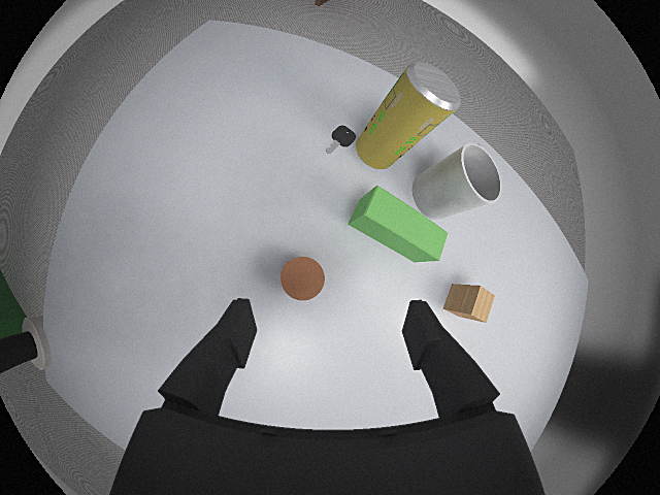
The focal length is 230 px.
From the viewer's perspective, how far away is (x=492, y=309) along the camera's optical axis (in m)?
0.287

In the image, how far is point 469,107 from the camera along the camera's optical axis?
5.018 feet

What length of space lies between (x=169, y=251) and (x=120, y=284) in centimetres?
8.4

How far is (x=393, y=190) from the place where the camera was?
10.23 inches

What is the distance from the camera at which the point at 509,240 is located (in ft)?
1.017

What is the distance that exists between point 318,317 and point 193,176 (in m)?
0.205

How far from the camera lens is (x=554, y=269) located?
1.175 feet

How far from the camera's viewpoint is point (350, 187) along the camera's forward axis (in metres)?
0.247

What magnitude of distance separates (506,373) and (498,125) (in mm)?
2462

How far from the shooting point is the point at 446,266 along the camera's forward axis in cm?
26.9

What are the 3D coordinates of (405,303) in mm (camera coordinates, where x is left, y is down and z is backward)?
(-90, 66, -250)

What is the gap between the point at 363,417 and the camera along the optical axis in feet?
0.742

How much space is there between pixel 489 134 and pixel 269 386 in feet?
7.831

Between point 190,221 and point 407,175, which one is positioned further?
point 407,175

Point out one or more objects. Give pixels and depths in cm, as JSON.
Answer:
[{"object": "key", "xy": [341, 138], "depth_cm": 24.7}, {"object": "mug", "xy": [454, 186], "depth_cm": 19.5}, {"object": "cylinder", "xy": [302, 278], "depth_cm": 20.1}, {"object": "block", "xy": [398, 226], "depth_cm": 20.0}, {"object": "can", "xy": [407, 114], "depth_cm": 15.3}]

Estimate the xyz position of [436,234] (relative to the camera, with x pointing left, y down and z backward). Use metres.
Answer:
(-0.108, -0.013, -0.210)

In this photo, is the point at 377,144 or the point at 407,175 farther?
the point at 407,175
